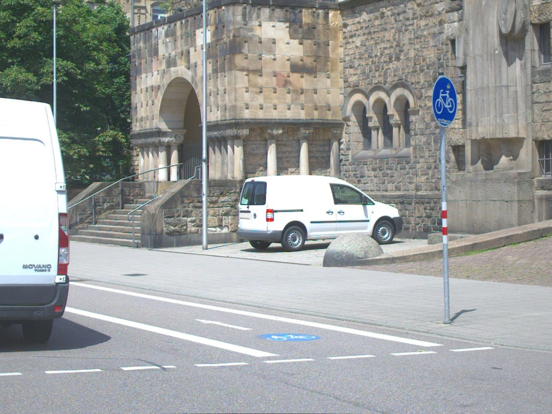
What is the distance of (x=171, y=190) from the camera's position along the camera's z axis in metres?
37.6

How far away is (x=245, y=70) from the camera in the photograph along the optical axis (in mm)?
32963

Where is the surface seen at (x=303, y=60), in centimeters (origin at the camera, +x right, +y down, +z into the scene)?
(78, -417, 3383)

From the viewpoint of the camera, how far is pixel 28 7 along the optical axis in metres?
46.2

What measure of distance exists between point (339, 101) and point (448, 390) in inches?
988

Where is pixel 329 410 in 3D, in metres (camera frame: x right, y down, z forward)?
(0.40, 1.50, 8.78)

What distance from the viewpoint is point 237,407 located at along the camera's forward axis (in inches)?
348

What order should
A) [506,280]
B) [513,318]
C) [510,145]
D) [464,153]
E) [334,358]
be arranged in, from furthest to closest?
[464,153] > [510,145] > [506,280] > [513,318] > [334,358]

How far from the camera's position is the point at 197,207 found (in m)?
32.2

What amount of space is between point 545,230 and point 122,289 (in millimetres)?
9476

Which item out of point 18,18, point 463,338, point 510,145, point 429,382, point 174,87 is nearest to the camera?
point 429,382

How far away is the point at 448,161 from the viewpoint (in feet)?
101

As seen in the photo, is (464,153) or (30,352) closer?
(30,352)

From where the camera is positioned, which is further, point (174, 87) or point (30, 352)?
point (174, 87)

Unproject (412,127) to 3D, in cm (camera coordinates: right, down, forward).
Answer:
(377, -218, 3272)

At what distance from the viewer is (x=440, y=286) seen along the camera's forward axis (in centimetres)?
1930

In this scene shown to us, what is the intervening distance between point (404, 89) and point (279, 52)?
3.72 metres

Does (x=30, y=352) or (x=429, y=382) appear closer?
(x=429, y=382)

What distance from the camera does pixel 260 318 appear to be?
15.8 metres

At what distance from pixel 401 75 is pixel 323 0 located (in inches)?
246

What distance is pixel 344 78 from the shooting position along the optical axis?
34559 mm

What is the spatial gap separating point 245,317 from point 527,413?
7.50m

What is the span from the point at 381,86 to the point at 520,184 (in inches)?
277
